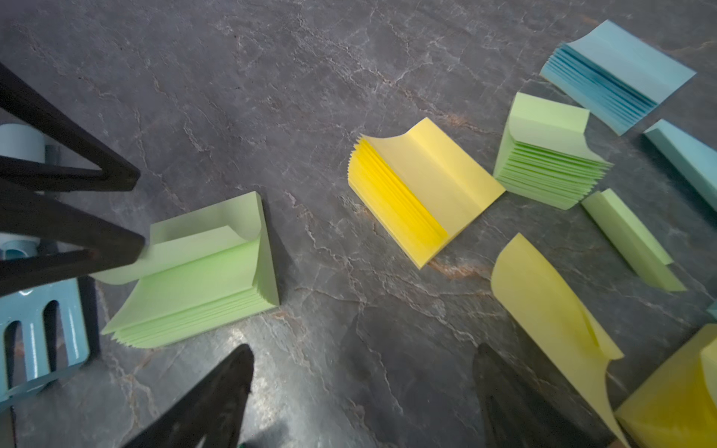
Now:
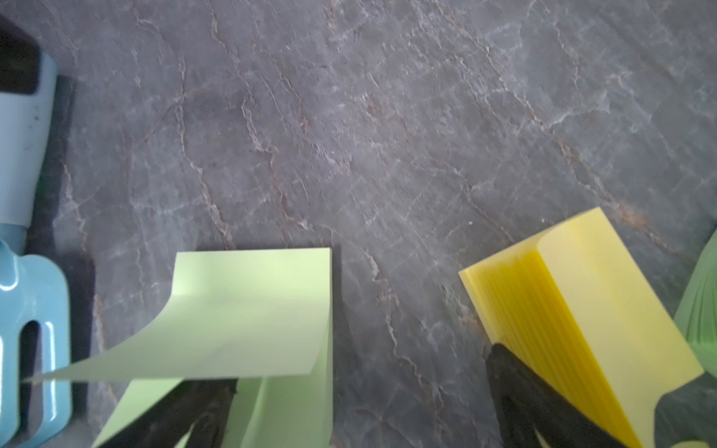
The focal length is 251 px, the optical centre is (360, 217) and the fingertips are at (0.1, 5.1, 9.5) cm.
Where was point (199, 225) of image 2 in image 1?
[165, 209]
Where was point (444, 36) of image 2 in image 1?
[317, 48]
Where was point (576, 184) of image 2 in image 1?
[418, 111]
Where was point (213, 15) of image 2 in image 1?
[154, 77]
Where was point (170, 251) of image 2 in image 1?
[147, 231]
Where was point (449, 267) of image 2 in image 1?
[342, 184]
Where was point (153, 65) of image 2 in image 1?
[115, 119]
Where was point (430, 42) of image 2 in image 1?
[308, 54]
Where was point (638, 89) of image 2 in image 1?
[448, 45]
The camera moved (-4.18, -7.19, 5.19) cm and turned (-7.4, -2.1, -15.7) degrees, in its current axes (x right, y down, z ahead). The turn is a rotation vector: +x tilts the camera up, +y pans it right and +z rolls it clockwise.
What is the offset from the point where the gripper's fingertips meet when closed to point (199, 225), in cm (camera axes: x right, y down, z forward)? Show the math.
Same point in image 1: (165, 209)
Lens distortion: small
With the camera's turn undone = (165, 209) rotated by (7.4, 2.1, 15.7) degrees = (188, 126)
Disparity in y = 126 - 225 = -99 px
Pixels from centre = 126 - 217 = -91 px
Depth = (focal length × move down - pixels from centre × move ahead) / disparity = (251 × (-7.19) - (-91) × 5.19) / (-99) = (-1804.69 - (-472.29)) / (-99) = -1332.4 / (-99) = 13.5 cm
Right of the camera = (x - centre x) × depth / focal length = (199 - 360) × 13.5 / 251 = -8.7 cm
Down from the camera = (y - centre y) × depth / focal length = (225 - 217) × 13.5 / 251 = 0.4 cm
Offset = (right, down, depth) - fingertips = (-8.7, 0.4, 13.5) - (0.1, 5.1, 9.5) = (-8.8, -4.7, 4.0) cm
Would closing now pinch that exact spot? no
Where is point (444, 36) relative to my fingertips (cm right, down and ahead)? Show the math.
Same point in image 1: (317, 48)
Lens distortion: small, but non-square pixels can throw off triangulation
Depth by eye ≈ 16.3 cm
Right of the camera ≈ 5.5 cm
Down from the camera ≈ -11.0 cm
Offset = (right, down, depth) - fingertips = (5.5, -11.0, 16.3) - (0.1, 5.1, 9.5) = (5.4, -16.1, 6.8) cm
Would closing now pinch that exact spot? no
